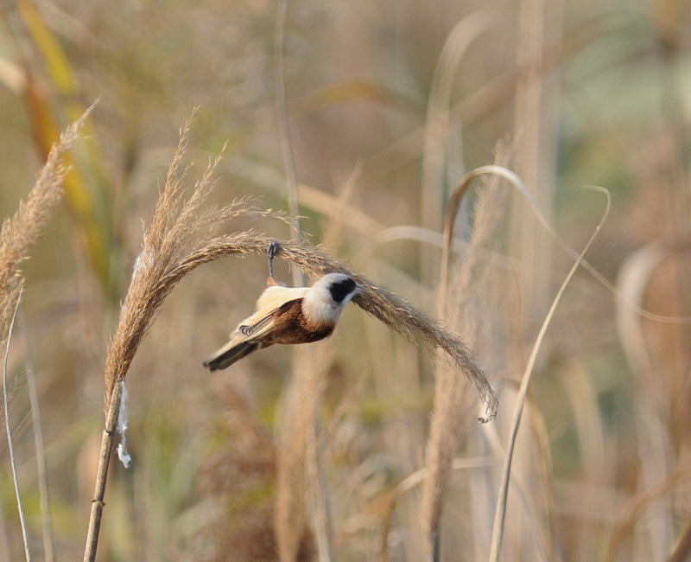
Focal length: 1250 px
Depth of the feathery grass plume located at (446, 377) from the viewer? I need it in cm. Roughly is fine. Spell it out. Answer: Eighty-six centimetres
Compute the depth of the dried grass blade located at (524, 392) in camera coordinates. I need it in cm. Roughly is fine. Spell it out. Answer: Eighty-one centimetres
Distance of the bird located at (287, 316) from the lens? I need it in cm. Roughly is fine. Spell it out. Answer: Seventy-four centimetres
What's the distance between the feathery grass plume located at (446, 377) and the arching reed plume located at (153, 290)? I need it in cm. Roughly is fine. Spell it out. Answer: Twenty-four centimetres
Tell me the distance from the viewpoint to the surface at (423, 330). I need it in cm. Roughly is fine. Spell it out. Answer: Seventy centimetres
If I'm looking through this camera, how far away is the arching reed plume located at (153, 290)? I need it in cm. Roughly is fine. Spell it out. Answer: Seventy-two centimetres
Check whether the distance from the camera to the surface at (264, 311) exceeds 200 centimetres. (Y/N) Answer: N
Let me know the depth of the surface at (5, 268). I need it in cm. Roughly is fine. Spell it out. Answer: Seventy-five centimetres
